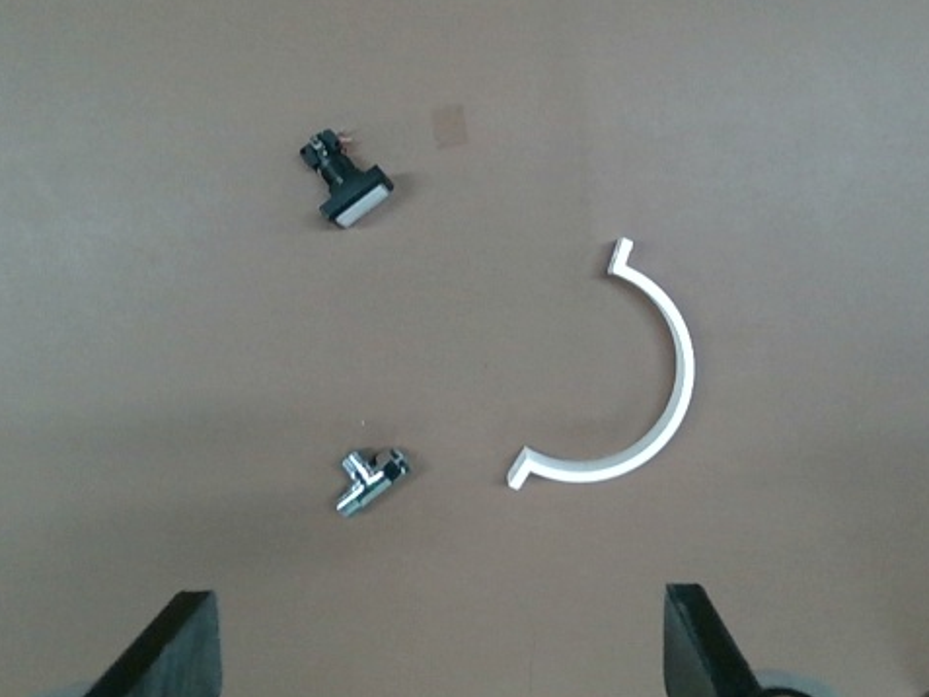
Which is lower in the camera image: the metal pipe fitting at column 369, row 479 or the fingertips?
the fingertips
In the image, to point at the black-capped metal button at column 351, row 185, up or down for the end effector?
up
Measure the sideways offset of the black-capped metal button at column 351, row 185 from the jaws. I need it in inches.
left by 3 inches
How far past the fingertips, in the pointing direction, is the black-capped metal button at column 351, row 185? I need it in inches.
14 inches
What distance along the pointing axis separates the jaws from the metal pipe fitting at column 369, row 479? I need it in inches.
14 inches
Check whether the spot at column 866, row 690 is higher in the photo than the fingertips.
no
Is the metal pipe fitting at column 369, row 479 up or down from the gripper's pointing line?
down
